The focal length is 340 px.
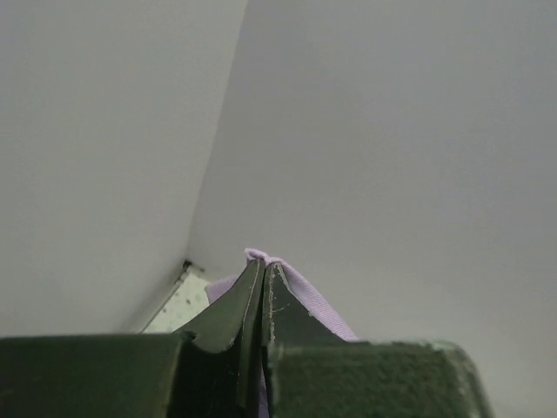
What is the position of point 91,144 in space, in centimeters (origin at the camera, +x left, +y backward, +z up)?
(20.4, -35.7, 7.2)

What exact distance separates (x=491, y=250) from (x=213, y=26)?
611mm

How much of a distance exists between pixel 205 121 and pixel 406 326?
617 mm

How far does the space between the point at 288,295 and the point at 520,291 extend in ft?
2.391

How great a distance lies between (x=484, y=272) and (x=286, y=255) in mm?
402

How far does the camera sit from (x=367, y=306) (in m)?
0.776

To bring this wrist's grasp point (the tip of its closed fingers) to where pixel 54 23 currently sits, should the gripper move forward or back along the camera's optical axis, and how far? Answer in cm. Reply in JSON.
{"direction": "forward", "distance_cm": 10.8}

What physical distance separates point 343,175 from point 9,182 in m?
0.498

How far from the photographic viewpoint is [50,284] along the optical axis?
40.3 cm

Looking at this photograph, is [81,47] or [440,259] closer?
[81,47]

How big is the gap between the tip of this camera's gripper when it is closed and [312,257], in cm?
61.5

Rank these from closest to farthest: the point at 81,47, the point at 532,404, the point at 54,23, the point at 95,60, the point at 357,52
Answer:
1. the point at 54,23
2. the point at 81,47
3. the point at 95,60
4. the point at 357,52
5. the point at 532,404

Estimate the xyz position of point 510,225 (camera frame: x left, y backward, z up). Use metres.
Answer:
(-0.402, -0.597, -0.024)

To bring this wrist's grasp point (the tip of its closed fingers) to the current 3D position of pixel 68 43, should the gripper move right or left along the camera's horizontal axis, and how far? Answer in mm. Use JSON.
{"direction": "left", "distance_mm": 169}

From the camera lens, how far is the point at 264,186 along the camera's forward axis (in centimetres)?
70.5

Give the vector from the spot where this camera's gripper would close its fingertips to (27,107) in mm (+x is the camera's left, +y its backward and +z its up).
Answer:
(197, -120, 108)

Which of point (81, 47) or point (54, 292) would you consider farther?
point (54, 292)

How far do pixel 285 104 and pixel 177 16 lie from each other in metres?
0.252

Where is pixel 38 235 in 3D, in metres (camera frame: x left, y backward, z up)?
(0.254, -0.346, -0.024)

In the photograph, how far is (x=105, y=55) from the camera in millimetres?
318

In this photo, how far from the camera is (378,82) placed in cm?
54.4

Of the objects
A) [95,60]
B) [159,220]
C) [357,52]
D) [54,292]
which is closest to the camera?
[95,60]

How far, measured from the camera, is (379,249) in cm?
69.6

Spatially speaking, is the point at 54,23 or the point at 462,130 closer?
the point at 54,23

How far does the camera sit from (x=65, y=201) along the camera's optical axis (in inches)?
14.20

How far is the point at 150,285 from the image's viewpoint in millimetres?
729

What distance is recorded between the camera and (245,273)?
4.85 inches
